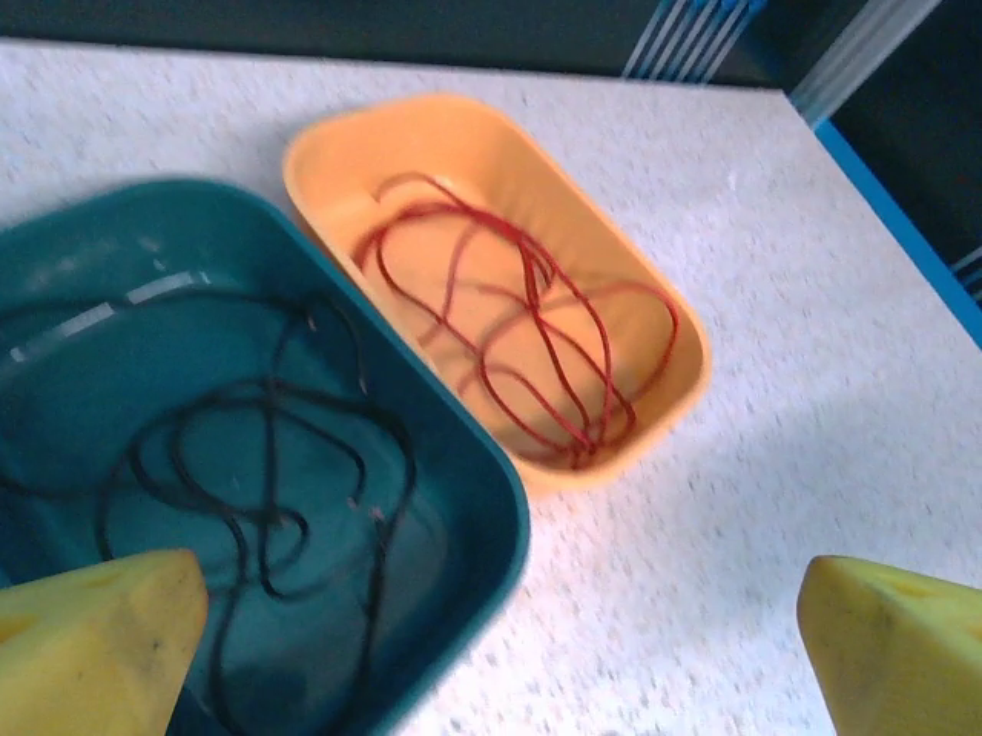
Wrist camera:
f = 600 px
Query: Are the fingertips left or right of the orange oval plastic tray at [445, 152] from this viewpoint?
Result: right
Query: Would the deep teal plastic tray at [445, 537] remain out of reach after the fingertips travel 400 mm straight toward it?
Result: No.
Query: Judging by the image, which way, down or up, should the orange oval plastic tray at [445, 152] go to reach the deep teal plastic tray at [445, 537]?
Result: down
Query: Would going 180 mm forward leave the gripper's fingertips short of the orange oval plastic tray at [445, 152]?
Result: Yes.
